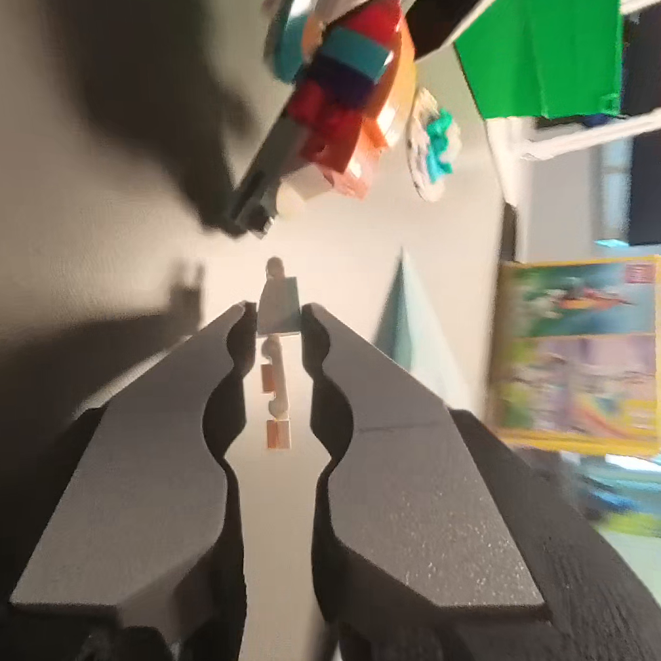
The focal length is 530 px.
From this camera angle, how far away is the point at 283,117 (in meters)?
0.143

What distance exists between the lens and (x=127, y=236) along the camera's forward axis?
0.124m

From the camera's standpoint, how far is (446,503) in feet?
0.257

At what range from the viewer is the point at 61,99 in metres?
0.109

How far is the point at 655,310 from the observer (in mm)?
525

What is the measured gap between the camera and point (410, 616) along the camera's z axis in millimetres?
65

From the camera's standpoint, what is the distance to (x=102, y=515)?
72 millimetres

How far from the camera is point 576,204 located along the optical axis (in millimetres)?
4323

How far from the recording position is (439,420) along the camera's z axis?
3.73 inches

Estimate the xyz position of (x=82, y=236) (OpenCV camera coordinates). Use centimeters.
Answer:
(-5.5, -2.0, 11.2)
